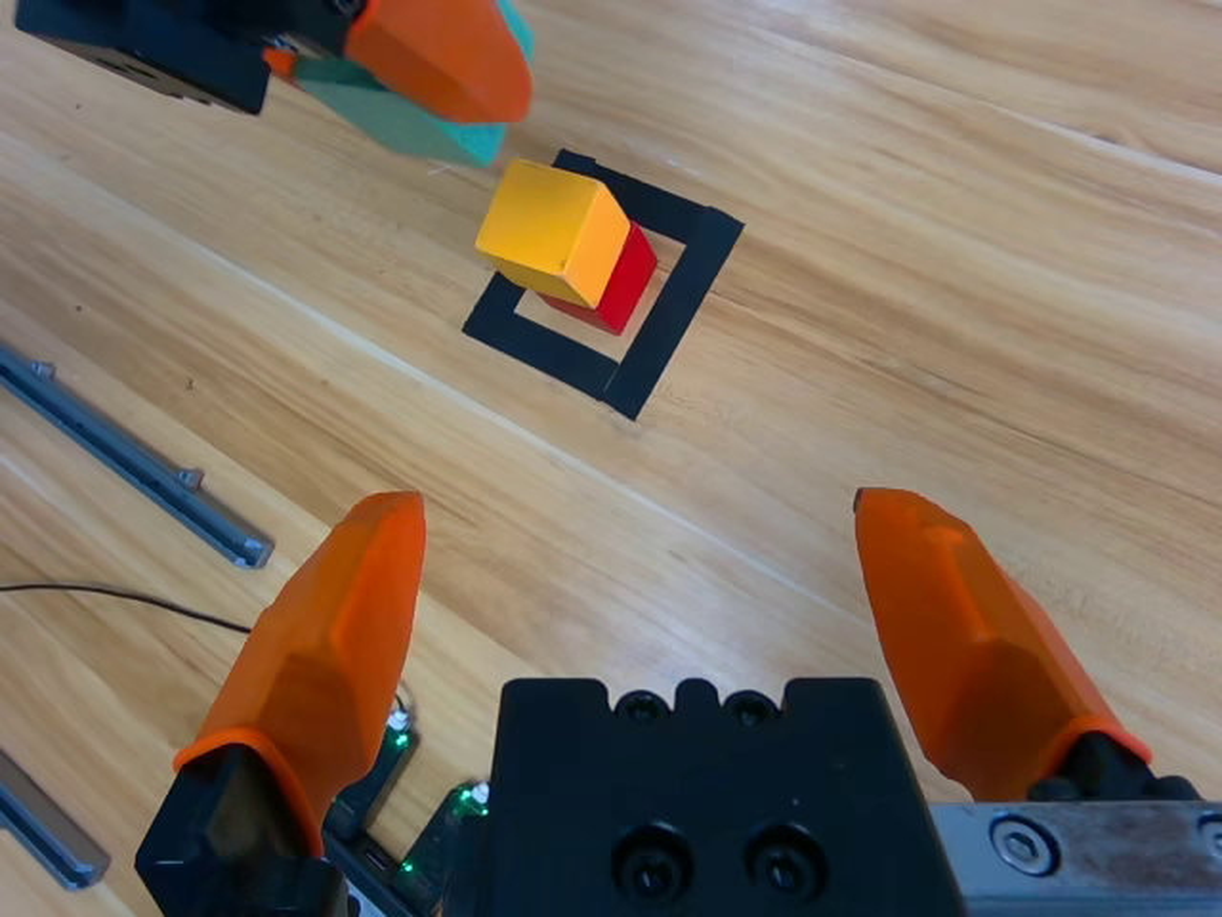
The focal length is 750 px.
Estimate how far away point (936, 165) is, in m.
0.318
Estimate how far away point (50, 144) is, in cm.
47.2
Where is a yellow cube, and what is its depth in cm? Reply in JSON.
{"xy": [554, 234], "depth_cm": 27.4}
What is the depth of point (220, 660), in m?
0.386
